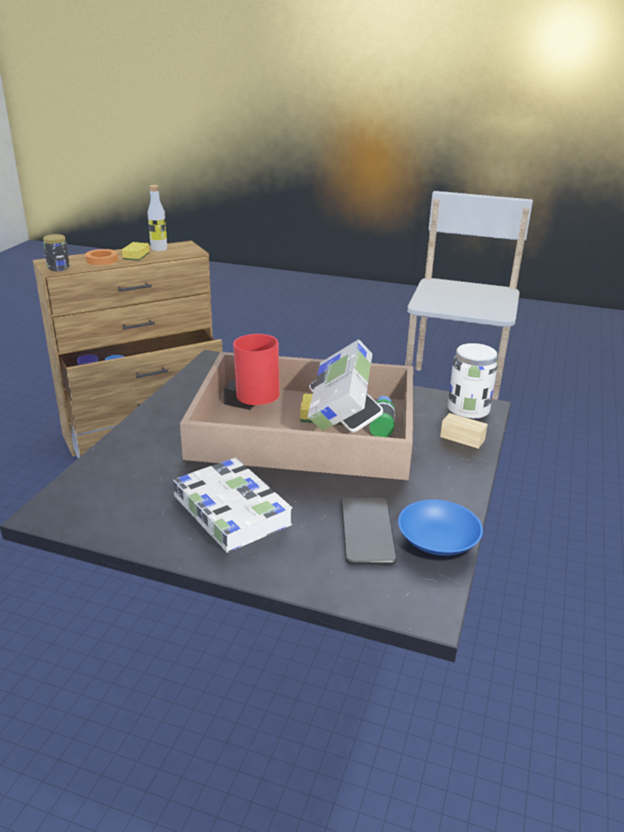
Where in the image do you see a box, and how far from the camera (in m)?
(340,386), 1.275 m

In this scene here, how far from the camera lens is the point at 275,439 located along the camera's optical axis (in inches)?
49.01

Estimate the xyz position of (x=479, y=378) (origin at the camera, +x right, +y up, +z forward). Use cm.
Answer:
(32.2, 7.3, 139.1)

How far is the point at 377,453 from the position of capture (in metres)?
1.233

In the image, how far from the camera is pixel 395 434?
4.522 feet

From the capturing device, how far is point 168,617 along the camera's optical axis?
2087 millimetres

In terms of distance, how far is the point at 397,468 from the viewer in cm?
124.2

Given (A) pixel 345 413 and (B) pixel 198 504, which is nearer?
(B) pixel 198 504

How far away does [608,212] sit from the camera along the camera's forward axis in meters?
4.091

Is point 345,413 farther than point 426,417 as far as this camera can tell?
No

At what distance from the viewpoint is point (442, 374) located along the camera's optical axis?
3511 mm

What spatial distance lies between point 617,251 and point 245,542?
12.388 ft

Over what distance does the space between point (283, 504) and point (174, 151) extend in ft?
13.324

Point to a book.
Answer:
(232, 504)

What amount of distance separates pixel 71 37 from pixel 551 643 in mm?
4431

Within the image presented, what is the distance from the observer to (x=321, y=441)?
48.63 inches

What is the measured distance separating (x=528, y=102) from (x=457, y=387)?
314.8 centimetres

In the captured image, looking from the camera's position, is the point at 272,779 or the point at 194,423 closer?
the point at 194,423

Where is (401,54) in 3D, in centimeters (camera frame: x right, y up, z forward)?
(49.8, 200.2, 401.2)
